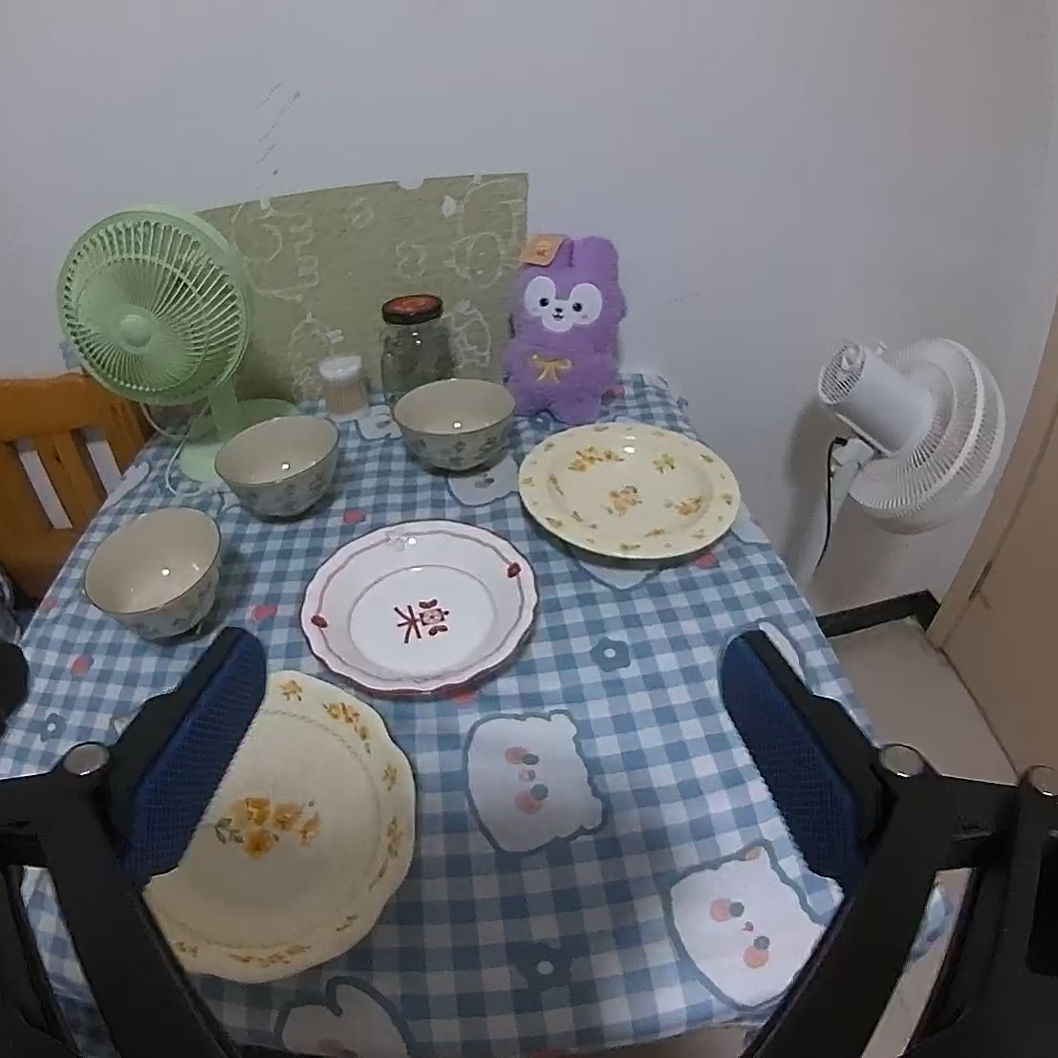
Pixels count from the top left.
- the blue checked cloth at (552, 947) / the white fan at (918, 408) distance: 74 cm.
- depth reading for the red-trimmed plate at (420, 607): 45 cm.
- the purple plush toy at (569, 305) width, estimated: 12 cm.
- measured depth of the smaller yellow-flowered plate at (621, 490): 56 cm.
